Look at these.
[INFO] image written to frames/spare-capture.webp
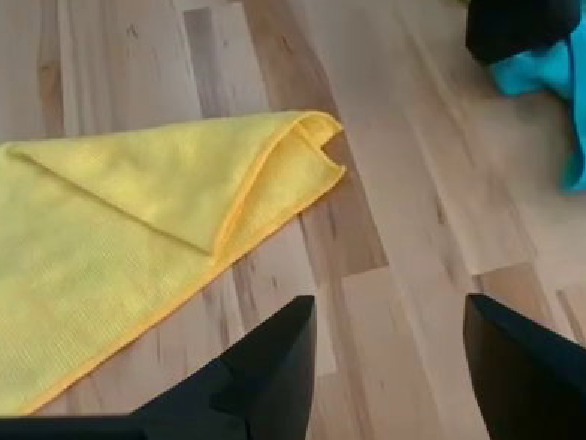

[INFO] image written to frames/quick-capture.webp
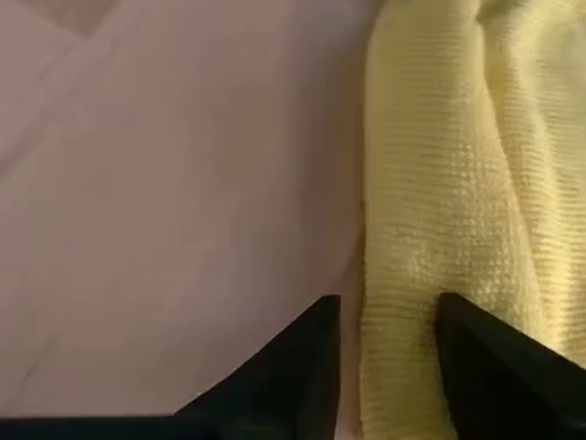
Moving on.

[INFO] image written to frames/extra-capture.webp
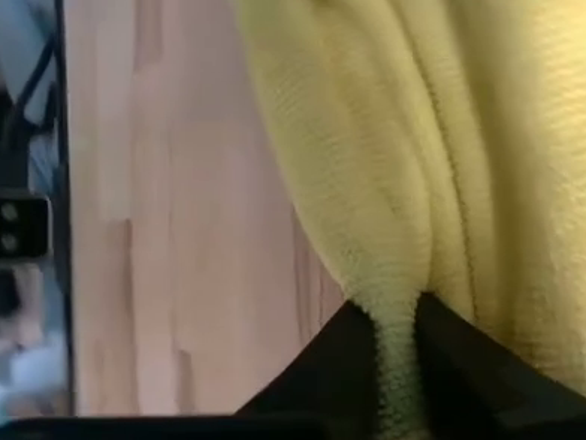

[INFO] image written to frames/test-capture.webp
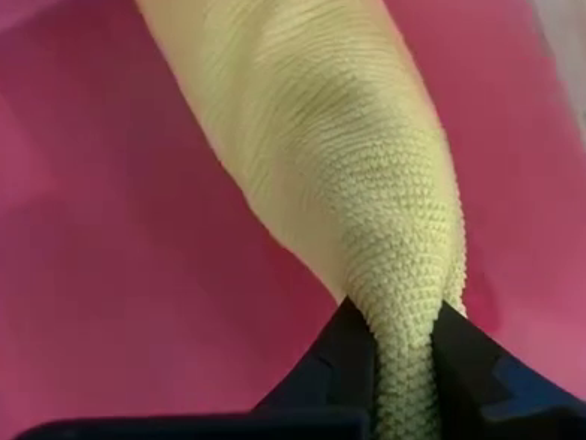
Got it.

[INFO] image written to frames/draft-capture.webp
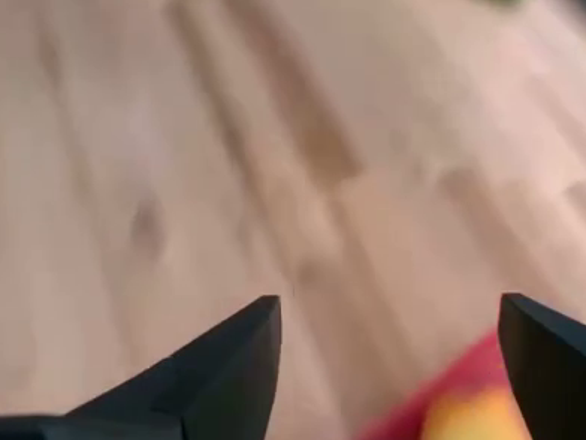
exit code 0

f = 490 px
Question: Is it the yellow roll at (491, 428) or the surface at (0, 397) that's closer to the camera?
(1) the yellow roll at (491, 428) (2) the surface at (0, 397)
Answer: 1

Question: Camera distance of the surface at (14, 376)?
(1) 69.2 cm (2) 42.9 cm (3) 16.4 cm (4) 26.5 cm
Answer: 4

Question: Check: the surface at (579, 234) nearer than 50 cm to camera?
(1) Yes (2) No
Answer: 1

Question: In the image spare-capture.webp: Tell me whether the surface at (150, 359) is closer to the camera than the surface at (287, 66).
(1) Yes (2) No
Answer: 1

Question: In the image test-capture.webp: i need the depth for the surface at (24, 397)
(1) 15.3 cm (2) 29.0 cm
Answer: 1

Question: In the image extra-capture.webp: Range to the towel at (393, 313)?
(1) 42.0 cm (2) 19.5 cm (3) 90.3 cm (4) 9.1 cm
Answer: 4

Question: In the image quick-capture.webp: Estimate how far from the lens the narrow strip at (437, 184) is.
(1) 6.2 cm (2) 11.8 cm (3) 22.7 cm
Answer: 2

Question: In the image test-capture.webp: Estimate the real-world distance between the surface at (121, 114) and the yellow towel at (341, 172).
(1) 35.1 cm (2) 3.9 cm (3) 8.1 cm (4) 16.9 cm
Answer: 3

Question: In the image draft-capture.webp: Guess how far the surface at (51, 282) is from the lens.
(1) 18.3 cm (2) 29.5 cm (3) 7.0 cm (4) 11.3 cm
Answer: 2

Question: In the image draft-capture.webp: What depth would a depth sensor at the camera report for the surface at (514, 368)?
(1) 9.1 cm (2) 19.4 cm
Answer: 1

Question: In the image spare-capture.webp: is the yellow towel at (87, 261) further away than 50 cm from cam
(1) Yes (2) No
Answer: 2

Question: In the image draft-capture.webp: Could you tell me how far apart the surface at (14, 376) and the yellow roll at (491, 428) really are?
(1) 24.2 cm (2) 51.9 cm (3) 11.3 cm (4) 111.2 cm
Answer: 1

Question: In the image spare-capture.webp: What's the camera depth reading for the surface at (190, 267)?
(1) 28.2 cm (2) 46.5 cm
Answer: 1

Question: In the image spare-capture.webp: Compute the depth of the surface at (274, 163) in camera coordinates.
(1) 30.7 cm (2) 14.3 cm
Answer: 1

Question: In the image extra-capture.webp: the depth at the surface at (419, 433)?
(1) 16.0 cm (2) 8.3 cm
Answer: 2

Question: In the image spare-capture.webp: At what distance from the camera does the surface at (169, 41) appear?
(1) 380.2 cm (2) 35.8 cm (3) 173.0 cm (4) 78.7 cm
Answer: 2

